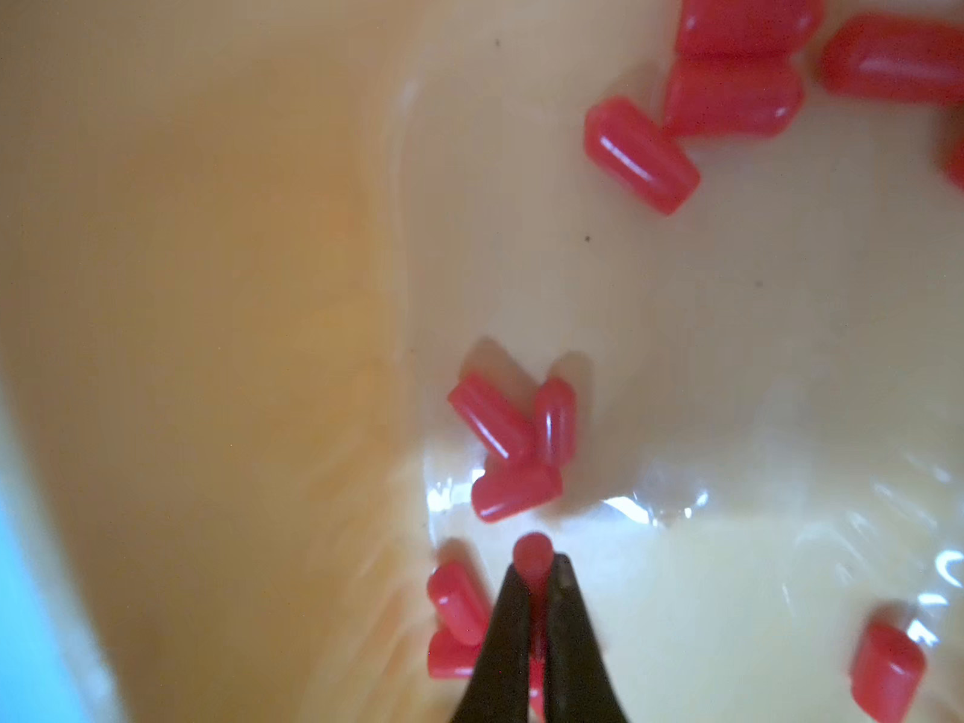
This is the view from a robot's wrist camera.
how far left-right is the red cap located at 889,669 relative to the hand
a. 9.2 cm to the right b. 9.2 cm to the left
a.
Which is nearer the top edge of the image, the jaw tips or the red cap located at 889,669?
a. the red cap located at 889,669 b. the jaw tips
b.
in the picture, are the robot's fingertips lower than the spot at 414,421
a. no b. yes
b.
